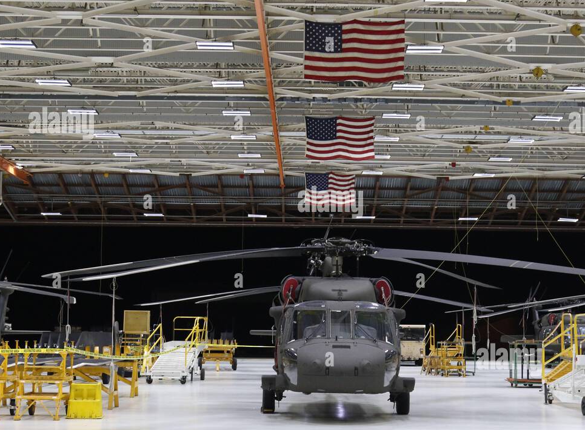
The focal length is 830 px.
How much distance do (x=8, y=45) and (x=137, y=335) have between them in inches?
543

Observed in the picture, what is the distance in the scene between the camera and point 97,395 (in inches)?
490

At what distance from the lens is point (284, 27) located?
18.6 m

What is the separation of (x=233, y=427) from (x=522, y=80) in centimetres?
1497

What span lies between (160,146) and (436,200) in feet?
43.5

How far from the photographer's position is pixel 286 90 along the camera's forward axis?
2310cm

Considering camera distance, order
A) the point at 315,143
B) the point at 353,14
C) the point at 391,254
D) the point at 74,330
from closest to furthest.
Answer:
the point at 391,254 < the point at 353,14 < the point at 315,143 < the point at 74,330

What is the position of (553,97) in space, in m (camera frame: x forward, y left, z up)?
(22.71, -7.26, 3.26)

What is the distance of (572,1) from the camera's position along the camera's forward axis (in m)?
17.3

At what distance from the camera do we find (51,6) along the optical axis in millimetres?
18510

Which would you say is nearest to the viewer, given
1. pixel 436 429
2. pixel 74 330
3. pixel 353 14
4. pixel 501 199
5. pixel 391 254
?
pixel 436 429

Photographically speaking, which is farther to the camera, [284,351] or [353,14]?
[353,14]

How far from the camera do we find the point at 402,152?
31749 mm

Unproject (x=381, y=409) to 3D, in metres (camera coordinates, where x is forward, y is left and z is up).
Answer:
(13.90, -1.50, -3.30)

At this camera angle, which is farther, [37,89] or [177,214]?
[177,214]

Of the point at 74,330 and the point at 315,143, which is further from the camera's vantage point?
the point at 74,330

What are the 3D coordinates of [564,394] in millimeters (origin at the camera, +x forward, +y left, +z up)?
(15082, -5057, -3340)

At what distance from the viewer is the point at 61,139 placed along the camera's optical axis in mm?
30221

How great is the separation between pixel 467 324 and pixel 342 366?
112 ft

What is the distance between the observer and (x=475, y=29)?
1919 centimetres

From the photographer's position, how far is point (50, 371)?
14882 millimetres

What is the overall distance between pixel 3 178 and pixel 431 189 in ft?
63.2

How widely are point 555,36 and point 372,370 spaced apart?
11784 millimetres
